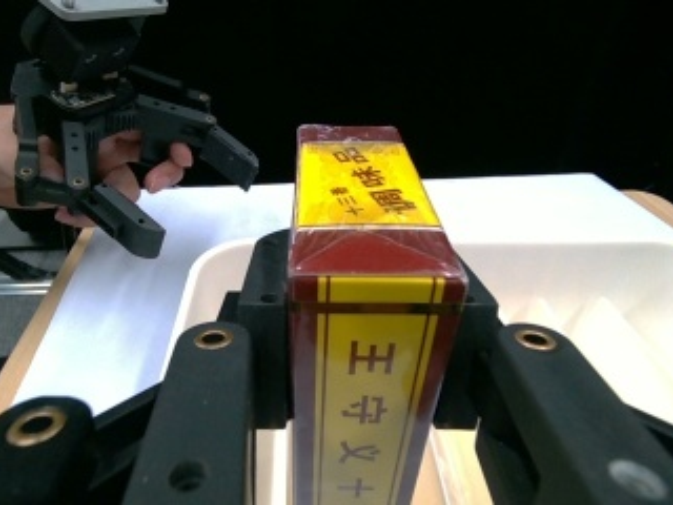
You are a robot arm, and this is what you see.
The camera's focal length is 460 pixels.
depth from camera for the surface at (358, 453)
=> 8.8 cm.
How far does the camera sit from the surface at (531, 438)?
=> 6.0 cm.
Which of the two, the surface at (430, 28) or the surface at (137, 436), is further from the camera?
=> The surface at (430, 28).
